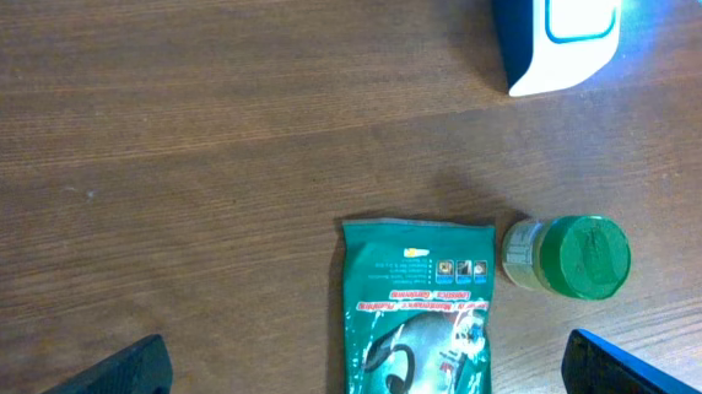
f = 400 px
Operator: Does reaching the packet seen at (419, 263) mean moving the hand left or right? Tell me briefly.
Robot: From what I can see, right.
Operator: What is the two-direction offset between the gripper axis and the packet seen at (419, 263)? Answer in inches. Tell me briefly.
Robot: You'd move 1.7 in right and 4.5 in down.
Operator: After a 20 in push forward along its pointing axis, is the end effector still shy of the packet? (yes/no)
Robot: No.
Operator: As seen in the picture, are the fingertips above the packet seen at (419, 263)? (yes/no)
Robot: No.
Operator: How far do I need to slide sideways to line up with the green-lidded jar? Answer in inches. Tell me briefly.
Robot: Looks like 5.8 in right.
